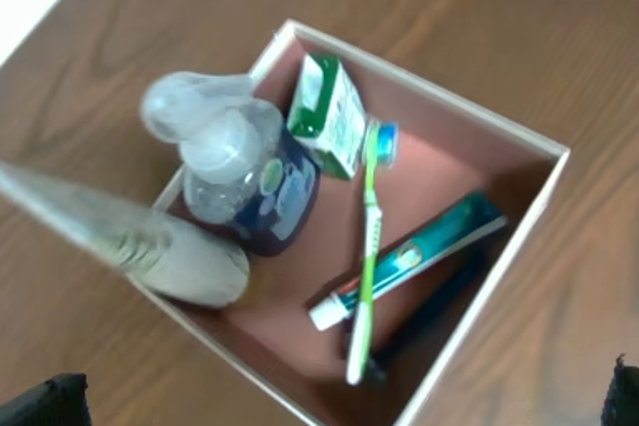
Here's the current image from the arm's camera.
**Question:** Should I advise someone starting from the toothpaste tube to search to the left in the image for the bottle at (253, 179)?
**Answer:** yes

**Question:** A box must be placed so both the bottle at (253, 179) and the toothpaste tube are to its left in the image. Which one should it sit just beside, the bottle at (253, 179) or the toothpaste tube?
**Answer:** the toothpaste tube

